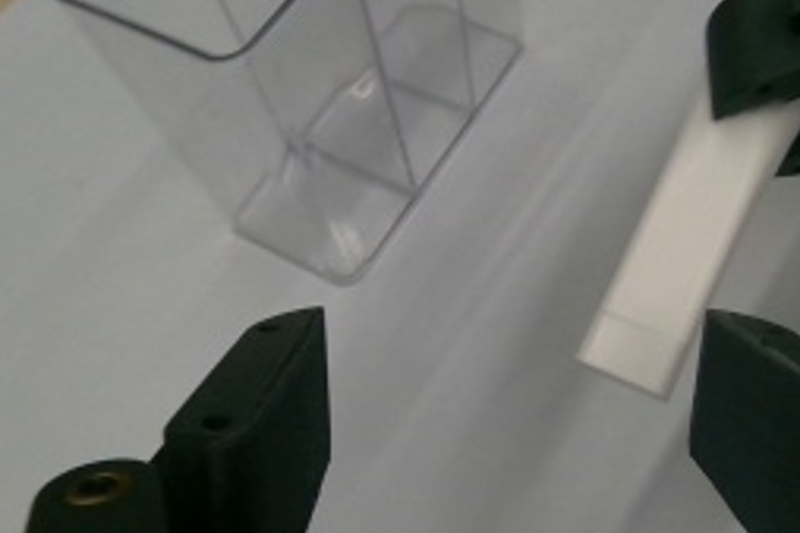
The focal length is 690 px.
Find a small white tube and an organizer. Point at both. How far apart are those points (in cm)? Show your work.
Small white tube: pixel (725, 156), depth ~ 14.3 cm
Organizer: pixel (313, 80), depth ~ 17.4 cm
Gap across the image ~ 9.8 cm
Depth gap = 17.4 - 14.3 = 3.1 cm
Distance = sqrt(gap across the image**2 + depth gap**2) = sqrt(9.8**2 + 3.1**2) = 10.3 cm
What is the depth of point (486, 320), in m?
0.23
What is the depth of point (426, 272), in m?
0.24
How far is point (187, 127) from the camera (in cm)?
19.5
